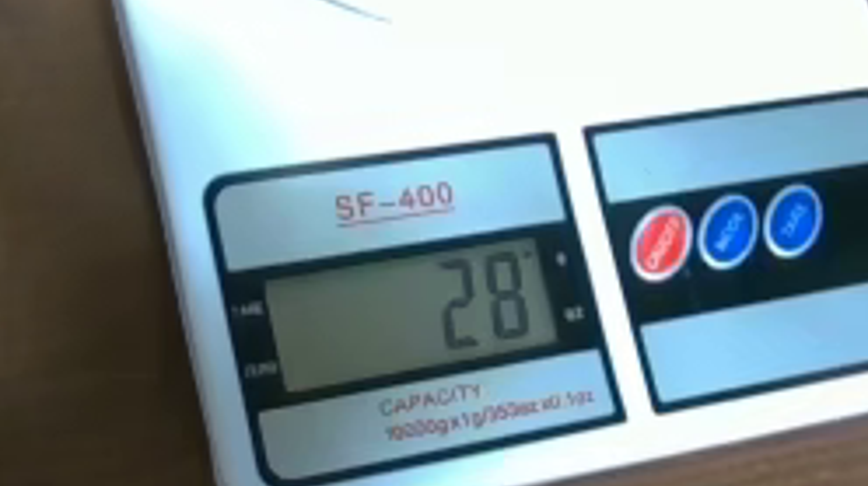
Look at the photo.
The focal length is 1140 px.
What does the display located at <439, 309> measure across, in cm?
2.0 cm, roughly.
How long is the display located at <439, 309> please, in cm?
It measures roughly 5.1 cm.
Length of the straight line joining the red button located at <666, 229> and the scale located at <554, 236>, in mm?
Close to 23 mm.
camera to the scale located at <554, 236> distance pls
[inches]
The scale located at <554, 236> sits about 8.2 in away.
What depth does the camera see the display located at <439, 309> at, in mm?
202 mm or so.
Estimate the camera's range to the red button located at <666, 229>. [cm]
That's 21.3 cm.
